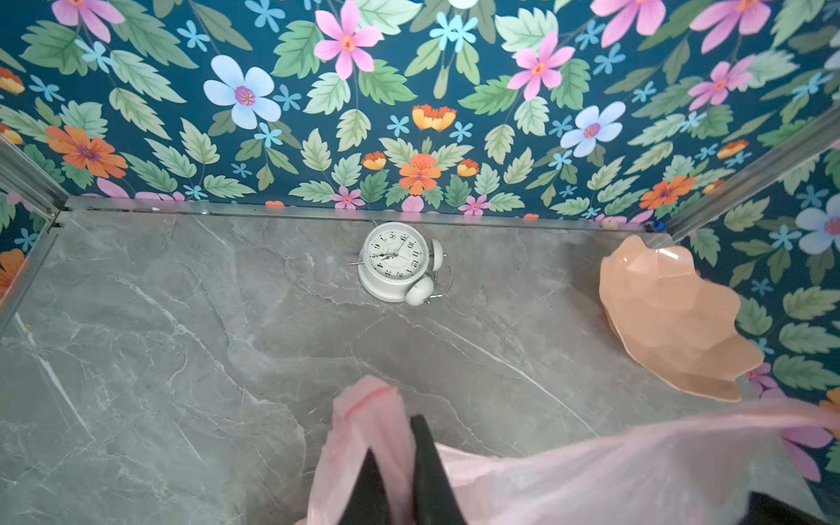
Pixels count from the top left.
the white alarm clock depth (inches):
17.7
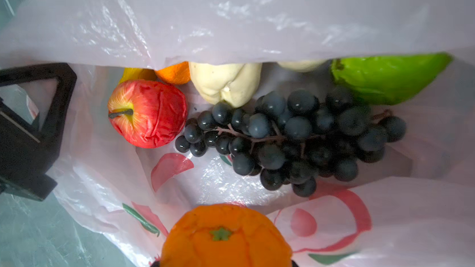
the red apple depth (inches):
6.4
